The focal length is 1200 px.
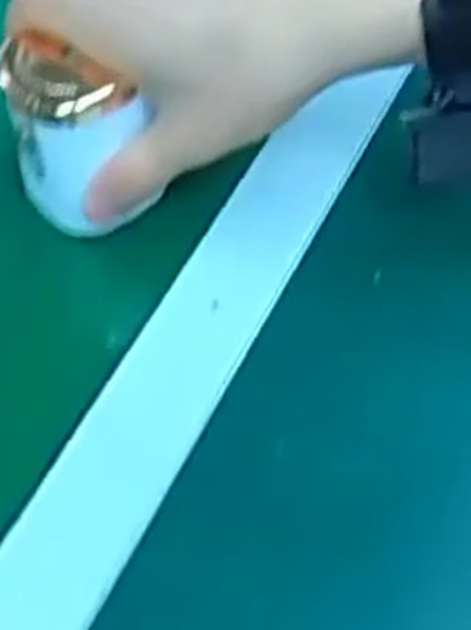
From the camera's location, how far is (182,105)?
441mm

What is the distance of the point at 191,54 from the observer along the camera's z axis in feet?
1.42

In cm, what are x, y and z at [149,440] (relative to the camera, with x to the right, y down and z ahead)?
(-3.1, 4.5, 43.7)

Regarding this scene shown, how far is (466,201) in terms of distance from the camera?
47.4cm

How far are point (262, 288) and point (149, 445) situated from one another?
0.07 meters

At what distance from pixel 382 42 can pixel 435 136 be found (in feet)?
0.15

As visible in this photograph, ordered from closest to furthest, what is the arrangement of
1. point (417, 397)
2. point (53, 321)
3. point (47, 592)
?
point (47, 592) → point (417, 397) → point (53, 321)

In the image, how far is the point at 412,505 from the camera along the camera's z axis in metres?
0.44

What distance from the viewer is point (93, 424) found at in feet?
1.46

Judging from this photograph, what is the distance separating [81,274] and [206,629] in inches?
7.30

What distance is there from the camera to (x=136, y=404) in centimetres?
44.5

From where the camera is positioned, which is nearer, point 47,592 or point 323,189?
point 47,592

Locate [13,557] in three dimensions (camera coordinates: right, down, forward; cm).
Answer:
(-7.6, 8.3, 42.3)

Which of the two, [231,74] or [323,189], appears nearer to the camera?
[231,74]

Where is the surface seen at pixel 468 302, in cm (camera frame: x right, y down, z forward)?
(9.2, -0.5, 46.6)

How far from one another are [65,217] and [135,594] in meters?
0.16

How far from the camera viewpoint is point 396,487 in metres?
0.44

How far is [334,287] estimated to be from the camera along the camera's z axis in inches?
18.26

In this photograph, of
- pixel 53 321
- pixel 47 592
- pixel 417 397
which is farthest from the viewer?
pixel 53 321

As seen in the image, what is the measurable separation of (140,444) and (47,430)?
109 millimetres

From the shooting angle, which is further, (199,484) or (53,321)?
(53,321)

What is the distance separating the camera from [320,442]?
1.460 feet

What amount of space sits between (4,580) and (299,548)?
0.10 meters
